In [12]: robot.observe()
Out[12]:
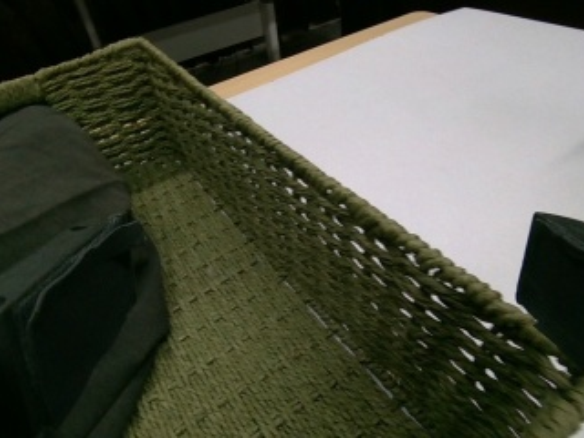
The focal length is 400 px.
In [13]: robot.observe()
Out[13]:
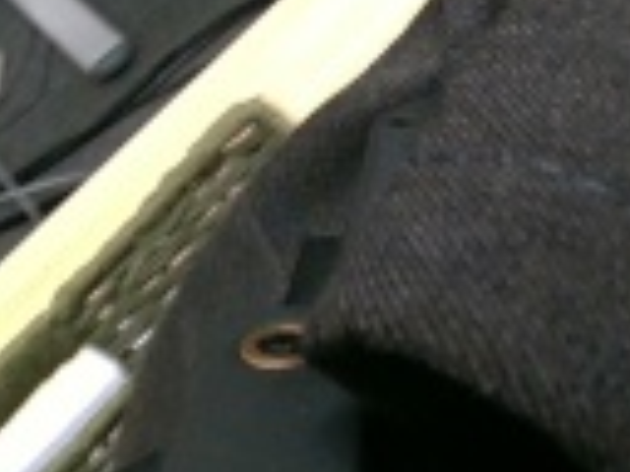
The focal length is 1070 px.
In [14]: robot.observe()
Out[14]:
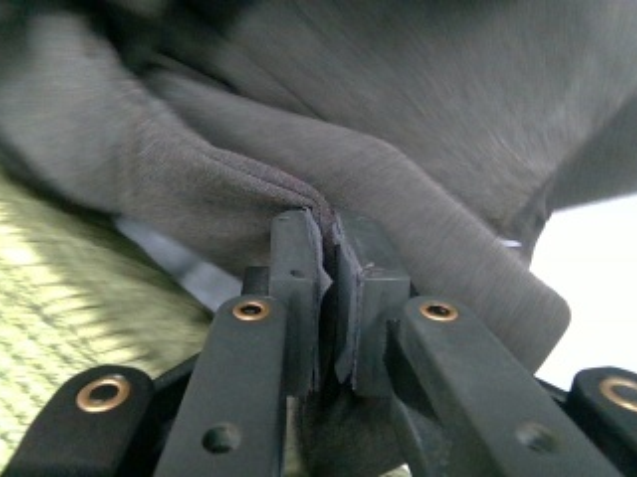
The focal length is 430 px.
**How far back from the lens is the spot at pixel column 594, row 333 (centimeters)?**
approx. 18 centimetres

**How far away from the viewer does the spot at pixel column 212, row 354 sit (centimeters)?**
approx. 6 centimetres

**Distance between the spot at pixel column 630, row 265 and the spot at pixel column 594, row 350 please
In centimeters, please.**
approx. 4 centimetres

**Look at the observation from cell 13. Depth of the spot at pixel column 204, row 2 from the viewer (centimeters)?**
approx. 157 centimetres

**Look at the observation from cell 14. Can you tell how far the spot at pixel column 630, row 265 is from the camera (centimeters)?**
approx. 19 centimetres

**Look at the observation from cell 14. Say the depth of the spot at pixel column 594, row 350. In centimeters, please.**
approx. 18 centimetres

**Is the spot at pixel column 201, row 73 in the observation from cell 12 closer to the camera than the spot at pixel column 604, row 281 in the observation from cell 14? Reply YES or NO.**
NO

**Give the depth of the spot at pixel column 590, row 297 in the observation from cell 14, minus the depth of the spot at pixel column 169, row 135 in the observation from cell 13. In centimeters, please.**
-36 centimetres

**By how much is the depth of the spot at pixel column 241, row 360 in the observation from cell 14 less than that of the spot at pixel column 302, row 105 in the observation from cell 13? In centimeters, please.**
46 centimetres

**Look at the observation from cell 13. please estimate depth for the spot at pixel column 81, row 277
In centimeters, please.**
approx. 34 centimetres

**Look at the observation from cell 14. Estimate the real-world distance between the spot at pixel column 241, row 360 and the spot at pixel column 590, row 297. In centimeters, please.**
approx. 18 centimetres

